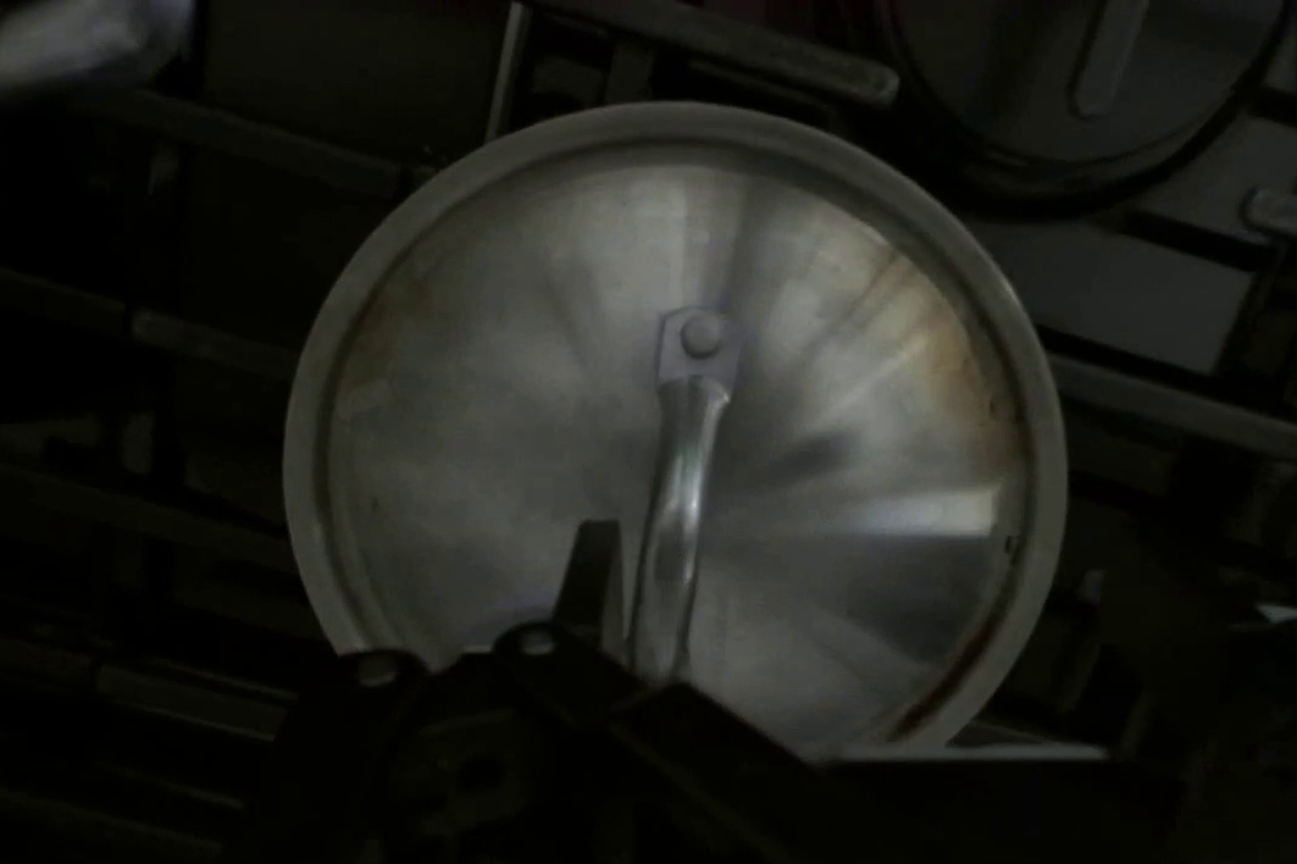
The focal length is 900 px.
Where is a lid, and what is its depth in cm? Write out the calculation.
Position in the image: (644, 211)
Edge pixels: (312, 330), (1063, 493)
Apparent size = sqrt((1063 - 312)**2 + (493 - 330)**2) = 768 px
Actual size ~ 18.4 cm
Depth = focal length * actual size / apparent size = 900 * 18.4 / 768 = 21.6 cm
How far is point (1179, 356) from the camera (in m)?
0.252
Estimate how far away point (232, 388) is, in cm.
24.9
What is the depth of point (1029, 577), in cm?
21.9
